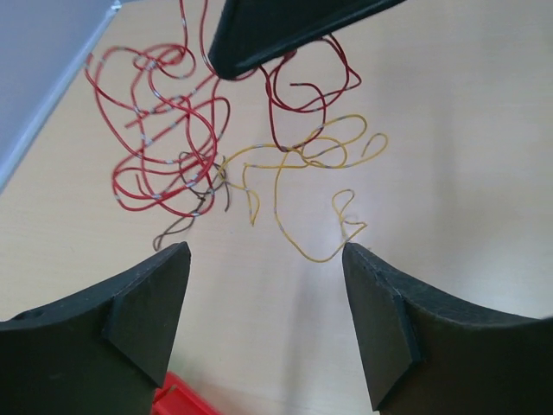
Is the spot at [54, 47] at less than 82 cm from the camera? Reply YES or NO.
YES.
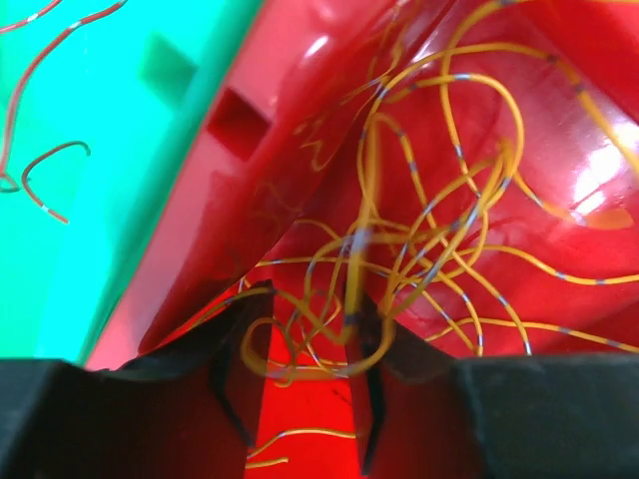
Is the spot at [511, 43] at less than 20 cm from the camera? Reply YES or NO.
YES.
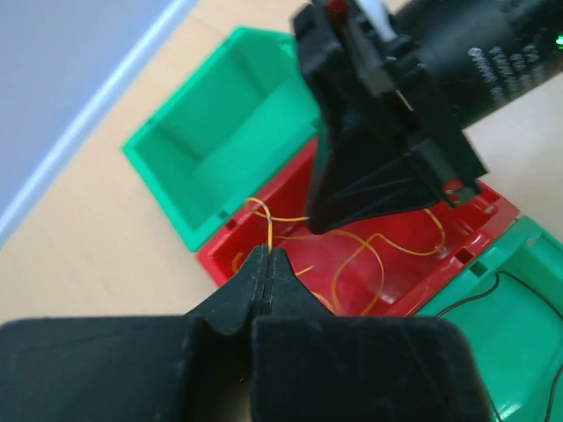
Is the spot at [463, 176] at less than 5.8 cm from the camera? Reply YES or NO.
NO.
